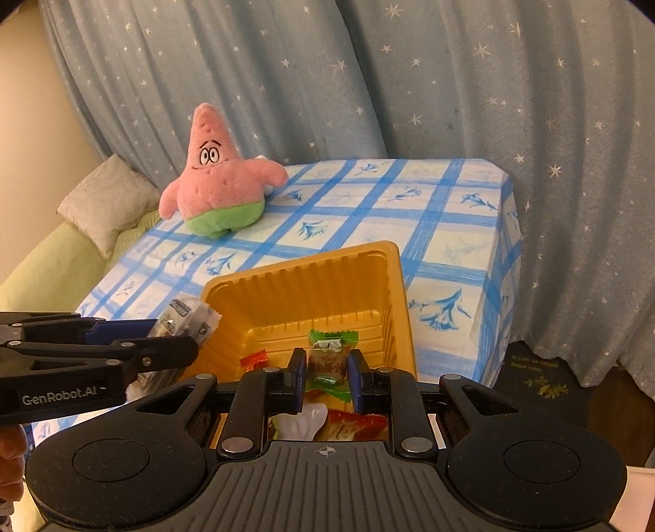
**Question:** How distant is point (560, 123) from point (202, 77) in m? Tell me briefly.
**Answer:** Just about 0.925 m.

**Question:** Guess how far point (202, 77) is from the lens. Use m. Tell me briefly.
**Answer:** 0.703 m, roughly.

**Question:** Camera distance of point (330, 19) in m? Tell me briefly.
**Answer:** Looks like 0.431 m.

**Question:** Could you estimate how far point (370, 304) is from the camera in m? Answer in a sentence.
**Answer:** I'd say 0.316 m.

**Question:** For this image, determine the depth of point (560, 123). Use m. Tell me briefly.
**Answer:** Somewhere near 0.410 m.

